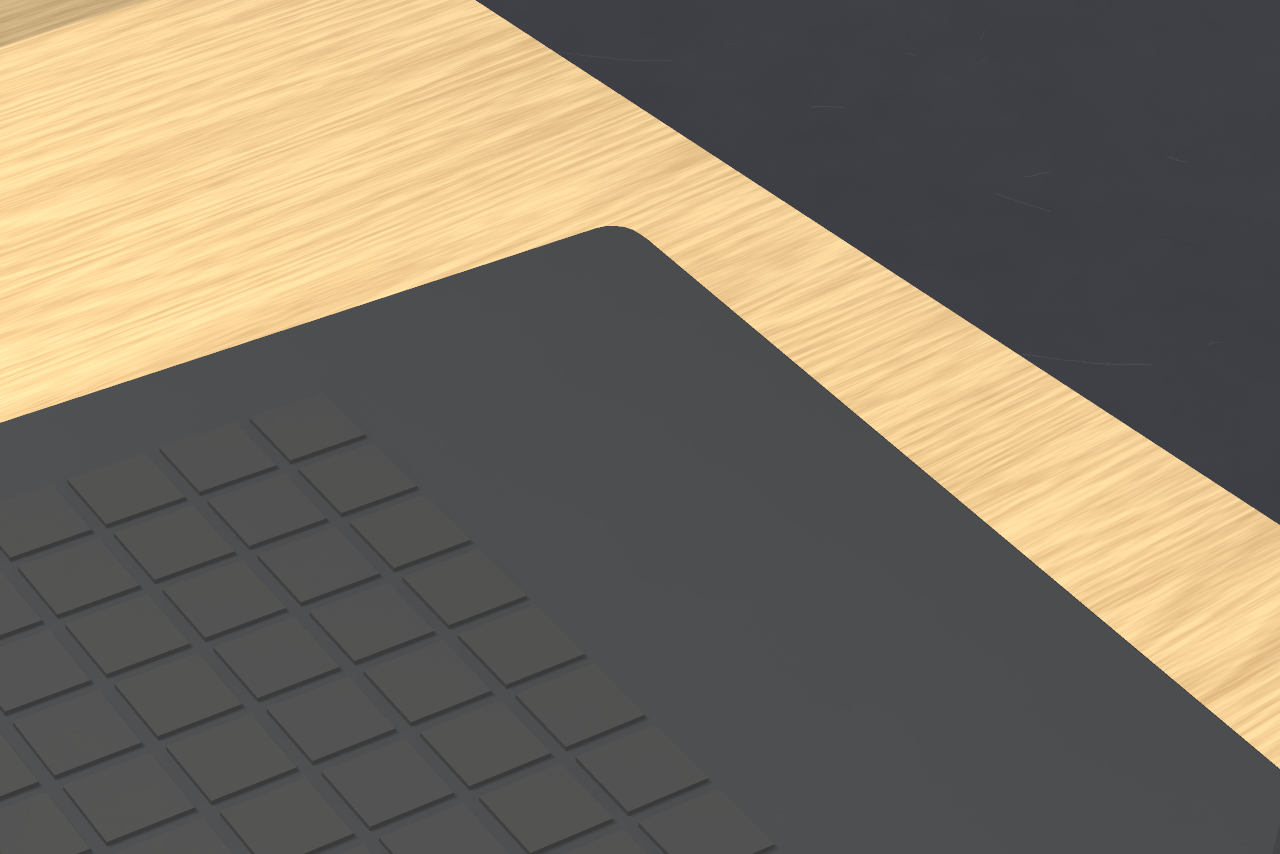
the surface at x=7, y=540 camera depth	63 cm
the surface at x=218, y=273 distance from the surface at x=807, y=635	18 cm
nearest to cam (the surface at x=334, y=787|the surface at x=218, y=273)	The surface at x=334, y=787
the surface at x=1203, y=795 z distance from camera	58 cm
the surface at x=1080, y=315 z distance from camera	184 cm
